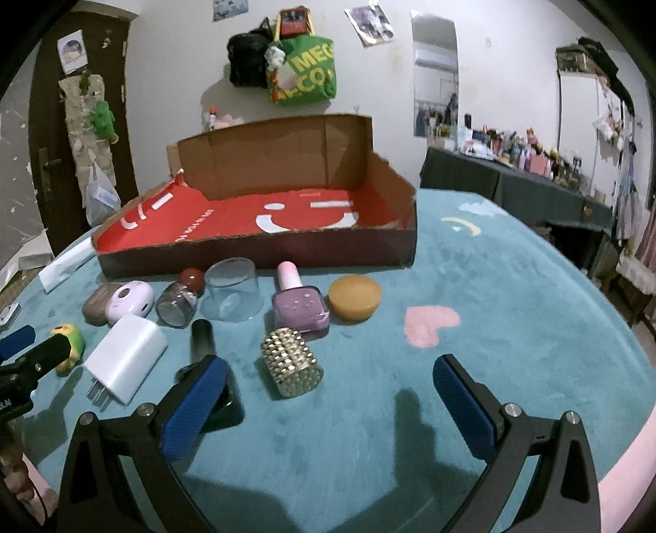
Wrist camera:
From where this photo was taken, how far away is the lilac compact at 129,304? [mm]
About 159 millimeters.

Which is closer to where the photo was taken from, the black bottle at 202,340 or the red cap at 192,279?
The black bottle.

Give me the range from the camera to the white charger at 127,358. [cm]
About 11.3 centimeters.

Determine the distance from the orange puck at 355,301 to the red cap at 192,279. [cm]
About 13.2 centimeters.

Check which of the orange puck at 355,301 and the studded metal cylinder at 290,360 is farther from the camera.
The orange puck.

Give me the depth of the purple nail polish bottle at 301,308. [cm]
About 15.7 centimeters.

